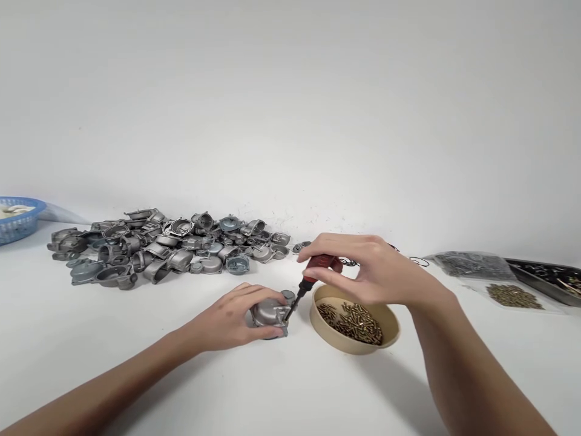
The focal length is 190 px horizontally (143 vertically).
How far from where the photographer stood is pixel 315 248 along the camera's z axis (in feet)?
0.663

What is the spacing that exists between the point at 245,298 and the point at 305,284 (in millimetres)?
95

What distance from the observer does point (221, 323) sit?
0.771 ft

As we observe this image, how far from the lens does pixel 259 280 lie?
44.4 centimetres

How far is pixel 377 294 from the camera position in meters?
0.182

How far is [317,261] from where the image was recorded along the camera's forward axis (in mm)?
215

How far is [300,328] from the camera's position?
0.348 metres

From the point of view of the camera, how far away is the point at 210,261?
420mm

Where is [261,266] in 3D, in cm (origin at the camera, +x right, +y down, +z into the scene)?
(-7.9, 17.2, 49.5)

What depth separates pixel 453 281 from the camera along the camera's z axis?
63.2cm

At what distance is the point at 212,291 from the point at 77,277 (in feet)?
0.895

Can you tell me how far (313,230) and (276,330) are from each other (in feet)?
1.296

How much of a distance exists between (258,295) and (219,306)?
0.058 m

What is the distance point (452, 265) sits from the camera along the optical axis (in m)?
0.681

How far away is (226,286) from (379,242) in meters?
0.331

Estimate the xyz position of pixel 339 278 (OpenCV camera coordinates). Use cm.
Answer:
(4.8, 8.1, 20.1)

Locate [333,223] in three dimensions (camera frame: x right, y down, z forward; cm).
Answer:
(12.9, 2.3, 61.7)
